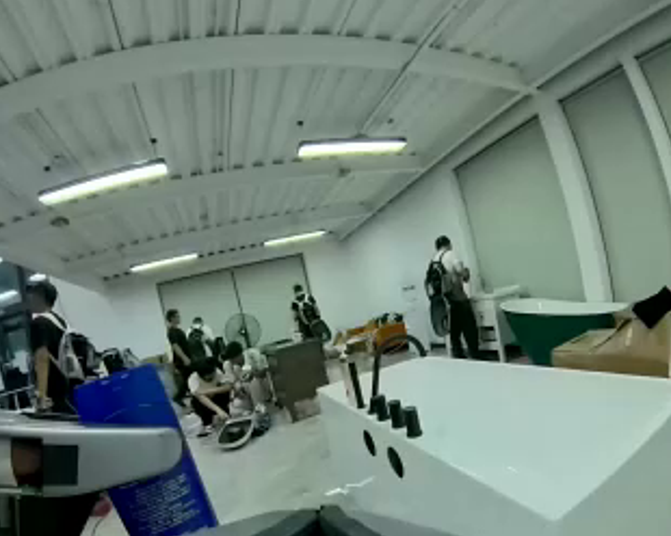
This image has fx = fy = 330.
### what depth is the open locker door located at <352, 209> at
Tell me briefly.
I can't answer that: there isn't an open locker door in the photo.

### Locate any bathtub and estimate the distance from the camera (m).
<559, 422>, 0.71 m

